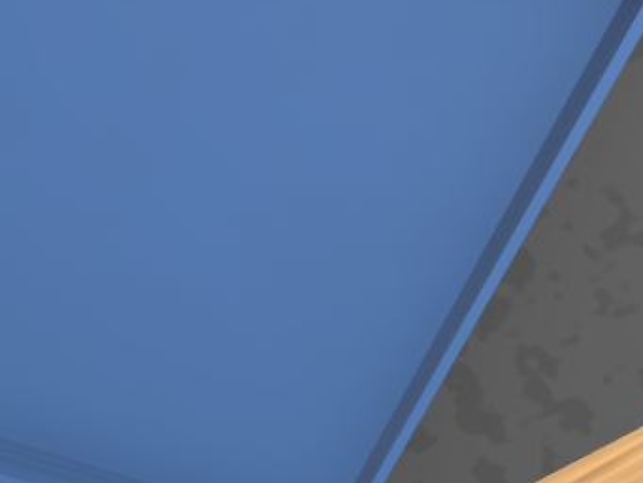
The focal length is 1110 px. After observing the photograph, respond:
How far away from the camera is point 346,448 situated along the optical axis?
0.257 metres

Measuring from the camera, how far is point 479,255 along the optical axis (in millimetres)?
230

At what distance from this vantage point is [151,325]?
0.796 feet

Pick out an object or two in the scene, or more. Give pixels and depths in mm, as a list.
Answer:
- tray (140, 140): 221 mm

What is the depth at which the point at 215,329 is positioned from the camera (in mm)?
242

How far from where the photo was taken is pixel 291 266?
234 millimetres
